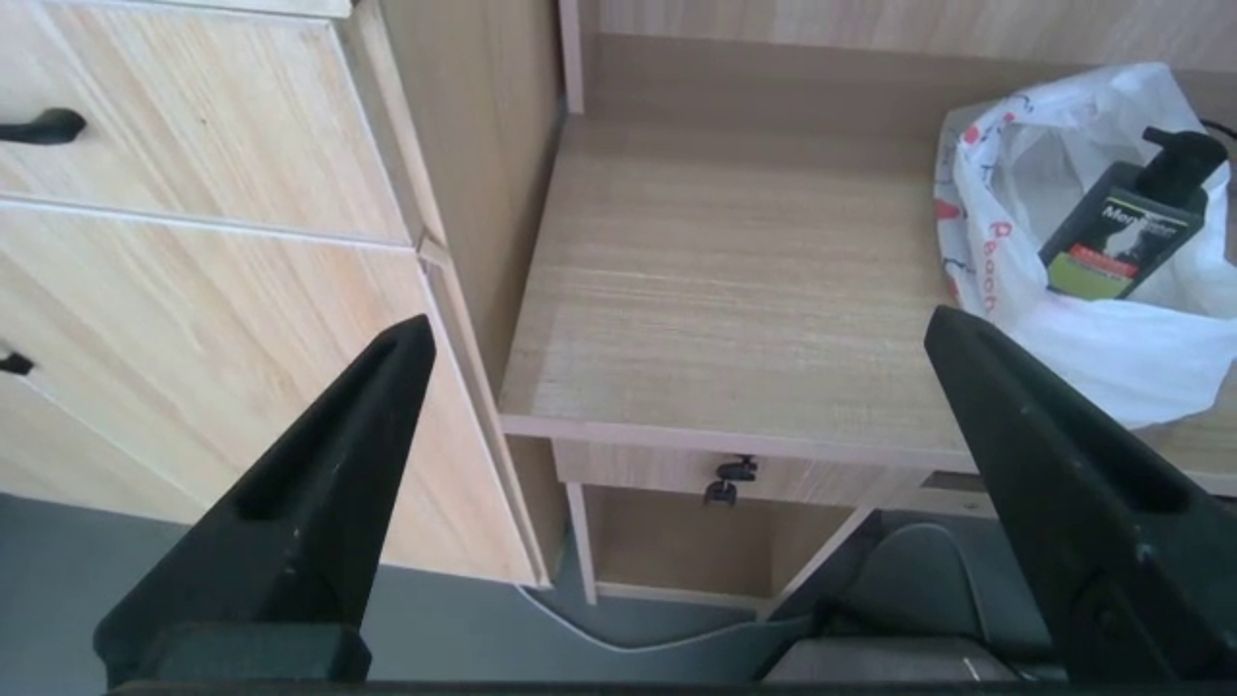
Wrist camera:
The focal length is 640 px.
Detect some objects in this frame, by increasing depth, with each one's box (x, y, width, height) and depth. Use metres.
1. wooden drawer cabinet: [0, 0, 412, 244], 0.299 m
2. wooden drawer cabinet: [0, 203, 537, 381], 0.494 m
3. wooden drawer cabinet: [555, 441, 373, 66], 0.513 m
4. white plastic bag: [935, 64, 302, 363], 0.574 m
5. wooden drawer cabinet: [0, 375, 205, 147], 0.818 m

